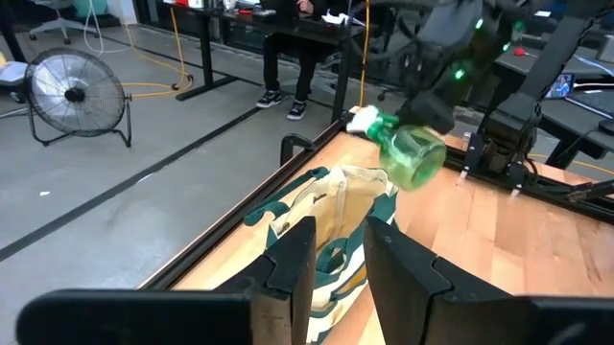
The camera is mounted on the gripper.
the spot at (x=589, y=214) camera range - 0.629 m.
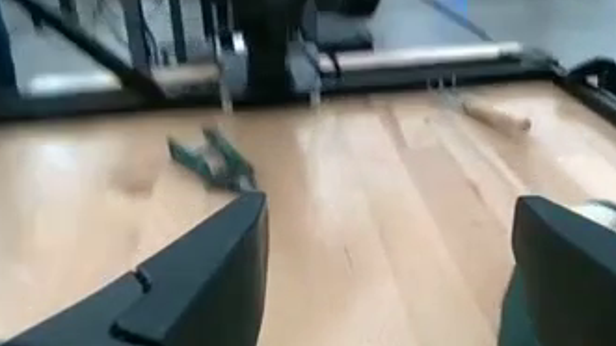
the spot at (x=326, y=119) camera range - 0.699 m.
